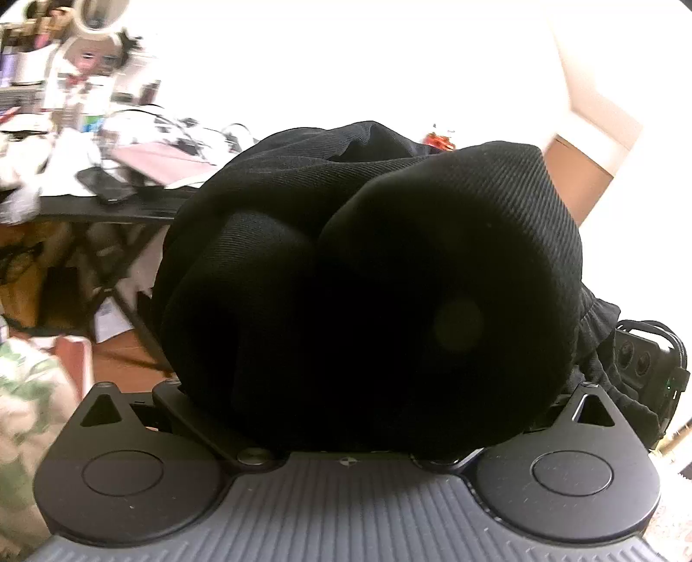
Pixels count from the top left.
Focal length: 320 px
### Does the point at 93,188 appear deeper in the image than the point at 539,75? Answer in JSON.
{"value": false}

### What's the distance from my viewpoint to the point at 174,101? In inches, please. Round it. Answer in JSON.
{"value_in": 30}

### Can you tell me whether the point at 483,78 or the point at 466,345 is closer to the camera? Answer in JSON.
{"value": "point at 466,345"}

### Between the point at 497,47 and the point at 412,27, which is at greater depth? Answer in JSON.
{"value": "point at 497,47"}

